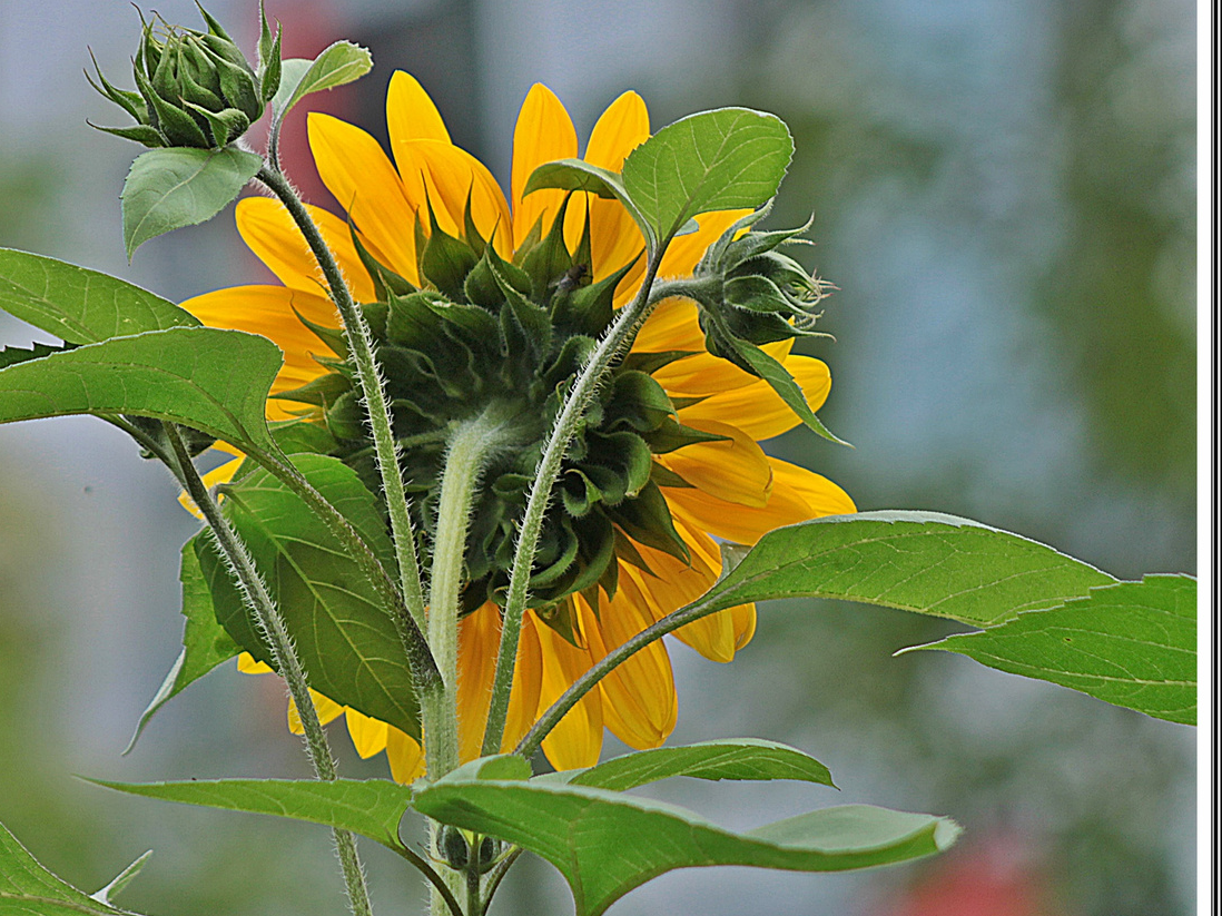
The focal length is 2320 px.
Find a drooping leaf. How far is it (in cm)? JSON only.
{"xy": [65, 386], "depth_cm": 49.0}
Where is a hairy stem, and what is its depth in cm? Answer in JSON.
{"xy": [303, 712], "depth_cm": 50.4}
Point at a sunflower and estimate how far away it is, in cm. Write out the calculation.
Location: (522, 351)
Opposite edges: (387, 92), (671, 728)
Apparent size = sqrt((671 - 387)**2 + (728 - 92)**2) = 697 px
True size ~ 15.7 cm
Depth = focal length * true size / apparent size = 2320 * 15.7 / 697 = 52.3 cm
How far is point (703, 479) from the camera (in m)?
0.523
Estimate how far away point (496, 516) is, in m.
0.515
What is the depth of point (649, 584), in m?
0.529
